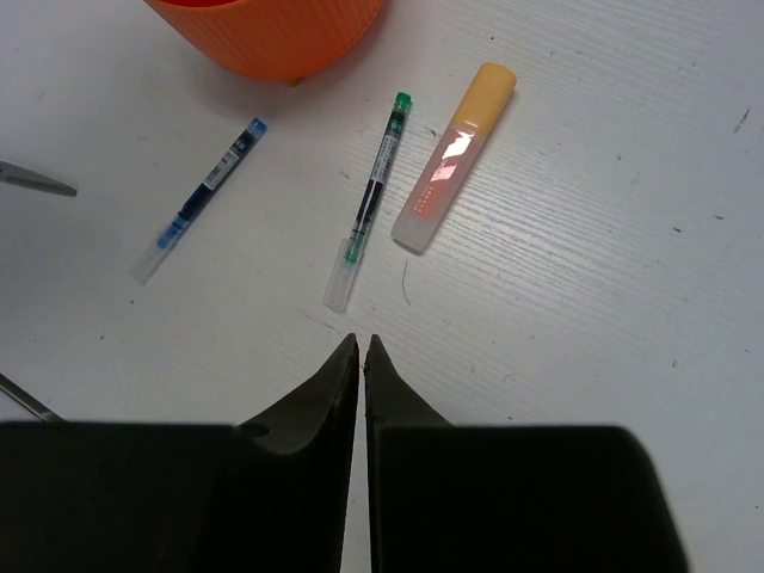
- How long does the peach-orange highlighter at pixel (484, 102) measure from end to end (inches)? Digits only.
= 4.6
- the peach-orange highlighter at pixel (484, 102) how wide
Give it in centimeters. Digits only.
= 2.3
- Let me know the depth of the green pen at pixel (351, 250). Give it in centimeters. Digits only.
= 29.2
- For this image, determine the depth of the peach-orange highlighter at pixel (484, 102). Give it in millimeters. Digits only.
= 271
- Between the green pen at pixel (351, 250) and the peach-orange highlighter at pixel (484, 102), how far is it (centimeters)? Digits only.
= 11.7
